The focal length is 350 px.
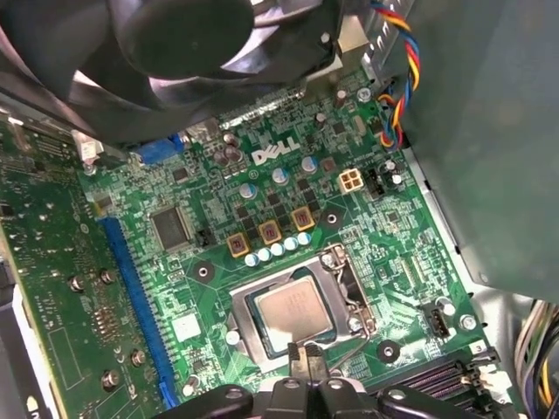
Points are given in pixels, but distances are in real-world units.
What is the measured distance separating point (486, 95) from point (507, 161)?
2.4cm

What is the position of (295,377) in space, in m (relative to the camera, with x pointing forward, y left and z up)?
(0.110, -0.005, -0.053)

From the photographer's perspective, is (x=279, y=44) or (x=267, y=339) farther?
(x=267, y=339)

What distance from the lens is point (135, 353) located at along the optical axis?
0.160 metres

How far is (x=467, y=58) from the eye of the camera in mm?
120

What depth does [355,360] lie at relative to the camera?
18.0 centimetres

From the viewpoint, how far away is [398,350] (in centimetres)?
17.9

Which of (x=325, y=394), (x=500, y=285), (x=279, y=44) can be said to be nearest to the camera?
(x=325, y=394)

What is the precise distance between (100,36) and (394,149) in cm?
14.7

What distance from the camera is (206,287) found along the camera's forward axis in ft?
0.614

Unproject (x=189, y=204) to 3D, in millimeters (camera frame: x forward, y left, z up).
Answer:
(191, 50, 5)

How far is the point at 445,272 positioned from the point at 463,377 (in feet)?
0.170

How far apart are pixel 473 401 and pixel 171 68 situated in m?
0.198

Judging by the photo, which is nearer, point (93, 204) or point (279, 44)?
point (279, 44)

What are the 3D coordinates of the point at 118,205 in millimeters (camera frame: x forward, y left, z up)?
(193, 91, 5)

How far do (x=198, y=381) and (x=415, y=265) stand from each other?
0.131 m

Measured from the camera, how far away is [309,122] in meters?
0.192

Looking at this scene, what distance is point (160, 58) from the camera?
95mm

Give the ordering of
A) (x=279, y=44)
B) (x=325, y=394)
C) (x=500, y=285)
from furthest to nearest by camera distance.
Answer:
(x=500, y=285) → (x=279, y=44) → (x=325, y=394)

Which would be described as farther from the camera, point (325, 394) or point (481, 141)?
point (481, 141)

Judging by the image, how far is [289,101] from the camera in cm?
19.3

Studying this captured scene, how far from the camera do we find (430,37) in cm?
13.6

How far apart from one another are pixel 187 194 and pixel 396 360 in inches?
5.65
